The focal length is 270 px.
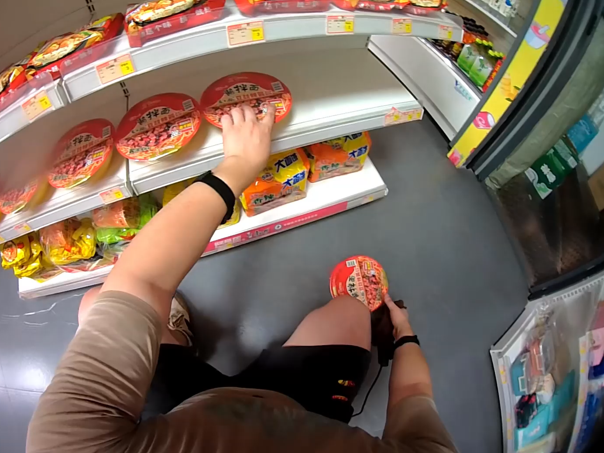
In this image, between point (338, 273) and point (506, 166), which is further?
point (506, 166)

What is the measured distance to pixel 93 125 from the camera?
16.58 inches

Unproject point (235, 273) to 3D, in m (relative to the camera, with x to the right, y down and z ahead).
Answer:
(-0.225, 0.164, 0.893)

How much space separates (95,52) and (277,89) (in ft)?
1.24

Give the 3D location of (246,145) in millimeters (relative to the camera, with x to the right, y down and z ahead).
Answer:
(-89, -132, 418)

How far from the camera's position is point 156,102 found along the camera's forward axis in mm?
470

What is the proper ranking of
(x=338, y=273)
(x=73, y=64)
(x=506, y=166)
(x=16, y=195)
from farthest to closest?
(x=506, y=166) → (x=338, y=273) → (x=16, y=195) → (x=73, y=64)

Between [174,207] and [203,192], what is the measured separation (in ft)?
0.15

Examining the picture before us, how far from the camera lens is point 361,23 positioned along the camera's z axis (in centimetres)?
34.0

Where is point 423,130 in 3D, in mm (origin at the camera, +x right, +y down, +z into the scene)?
(695, -507, 1319)

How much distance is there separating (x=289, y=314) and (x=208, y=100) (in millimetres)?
691

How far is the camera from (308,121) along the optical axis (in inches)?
22.43

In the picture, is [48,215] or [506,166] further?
[506,166]

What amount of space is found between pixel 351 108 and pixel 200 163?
14.75 inches

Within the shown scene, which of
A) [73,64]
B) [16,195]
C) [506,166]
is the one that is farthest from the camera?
[506,166]

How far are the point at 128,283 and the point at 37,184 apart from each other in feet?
1.38

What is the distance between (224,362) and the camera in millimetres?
748

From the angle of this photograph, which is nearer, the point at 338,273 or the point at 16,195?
the point at 16,195

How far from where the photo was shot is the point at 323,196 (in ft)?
3.03

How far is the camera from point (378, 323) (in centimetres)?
76.1

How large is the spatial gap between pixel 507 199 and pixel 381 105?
1.28 m

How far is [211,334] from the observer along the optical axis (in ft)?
2.63

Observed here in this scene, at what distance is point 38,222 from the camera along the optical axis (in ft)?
1.28
